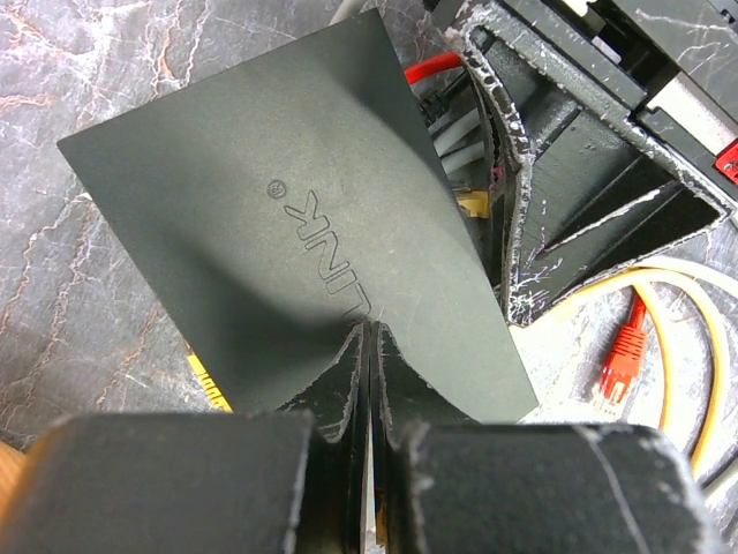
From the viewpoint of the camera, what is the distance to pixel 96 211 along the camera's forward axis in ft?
0.543

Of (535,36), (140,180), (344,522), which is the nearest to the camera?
(344,522)

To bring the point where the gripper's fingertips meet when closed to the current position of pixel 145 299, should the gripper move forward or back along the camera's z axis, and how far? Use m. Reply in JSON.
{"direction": "forward", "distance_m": 0.023}

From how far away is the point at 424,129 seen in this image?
149 millimetres

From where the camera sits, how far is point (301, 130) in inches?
5.41

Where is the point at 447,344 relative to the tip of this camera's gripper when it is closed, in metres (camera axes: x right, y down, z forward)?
(0.028, 0.005, 0.013)

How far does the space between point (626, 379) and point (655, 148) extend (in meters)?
0.134

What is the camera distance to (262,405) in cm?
14.7

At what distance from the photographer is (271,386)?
0.147 m

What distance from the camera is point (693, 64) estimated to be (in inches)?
3.65

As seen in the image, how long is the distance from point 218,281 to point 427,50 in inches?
4.94

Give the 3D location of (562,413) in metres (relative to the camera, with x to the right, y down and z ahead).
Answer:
(0.089, 0.065, 0.215)

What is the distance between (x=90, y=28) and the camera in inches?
6.27

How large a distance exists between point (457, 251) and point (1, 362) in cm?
17.1

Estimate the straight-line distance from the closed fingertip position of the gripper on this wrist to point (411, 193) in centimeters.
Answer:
4.9

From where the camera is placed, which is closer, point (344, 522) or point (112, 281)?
point (344, 522)

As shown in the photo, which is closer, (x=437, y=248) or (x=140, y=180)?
(x=140, y=180)

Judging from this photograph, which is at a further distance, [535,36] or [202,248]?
[202,248]

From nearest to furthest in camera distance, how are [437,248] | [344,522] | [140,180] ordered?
[344,522] → [140,180] → [437,248]

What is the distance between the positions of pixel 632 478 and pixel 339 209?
0.402ft

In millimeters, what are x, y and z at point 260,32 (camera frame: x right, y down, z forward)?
(-44, -94, 171)

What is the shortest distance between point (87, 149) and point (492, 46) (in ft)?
0.366

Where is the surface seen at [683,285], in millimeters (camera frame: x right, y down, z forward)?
(151, 3, 219)

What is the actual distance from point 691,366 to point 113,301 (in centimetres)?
26.9

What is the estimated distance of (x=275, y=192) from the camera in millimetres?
138

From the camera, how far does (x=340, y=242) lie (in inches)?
5.75

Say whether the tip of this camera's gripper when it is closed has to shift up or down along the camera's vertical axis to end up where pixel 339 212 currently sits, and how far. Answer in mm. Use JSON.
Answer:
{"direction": "up", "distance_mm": 40}
